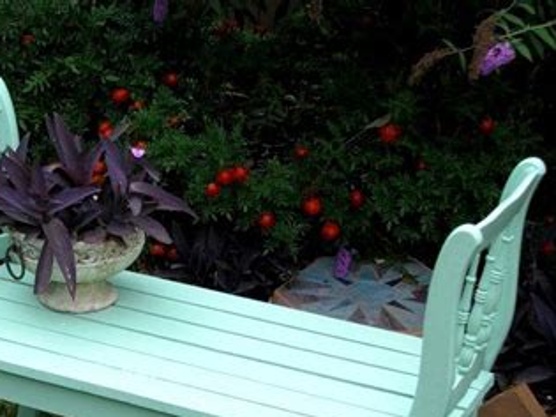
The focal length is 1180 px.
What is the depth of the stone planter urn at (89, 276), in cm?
268.9
